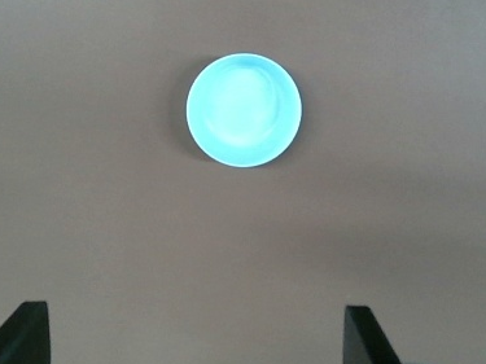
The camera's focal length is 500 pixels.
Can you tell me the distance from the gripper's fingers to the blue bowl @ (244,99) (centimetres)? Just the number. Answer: 41.1
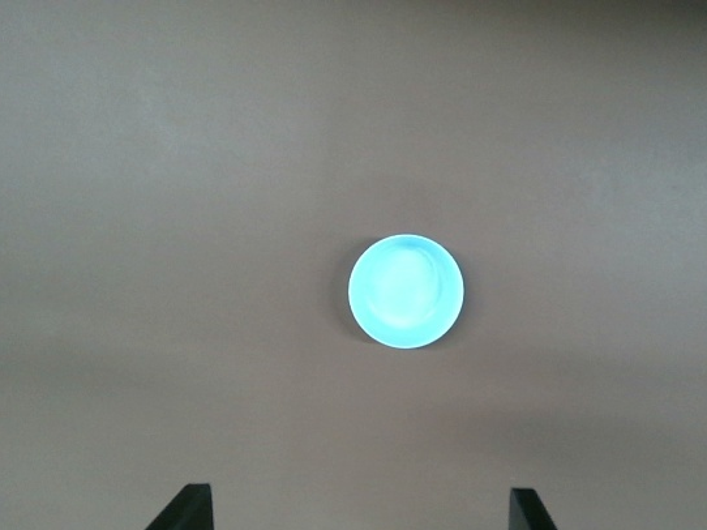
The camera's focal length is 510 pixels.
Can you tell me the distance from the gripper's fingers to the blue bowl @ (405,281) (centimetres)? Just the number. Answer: 41.4
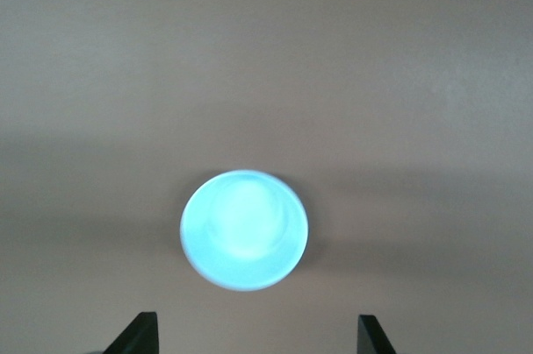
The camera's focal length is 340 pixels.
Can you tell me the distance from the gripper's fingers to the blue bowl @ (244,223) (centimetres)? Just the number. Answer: 20.7
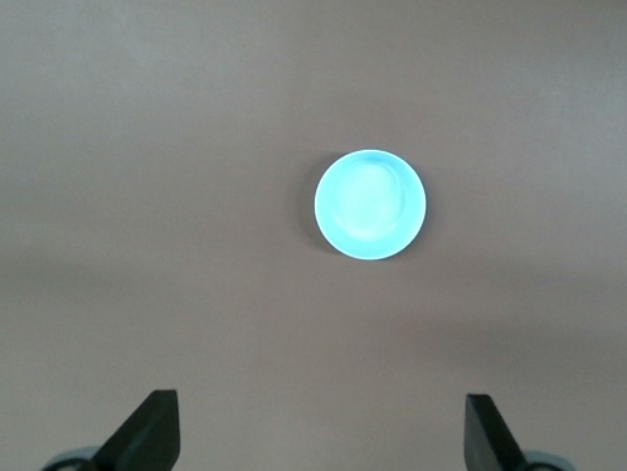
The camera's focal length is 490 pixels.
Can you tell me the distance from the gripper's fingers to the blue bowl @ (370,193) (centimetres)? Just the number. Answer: 41.3
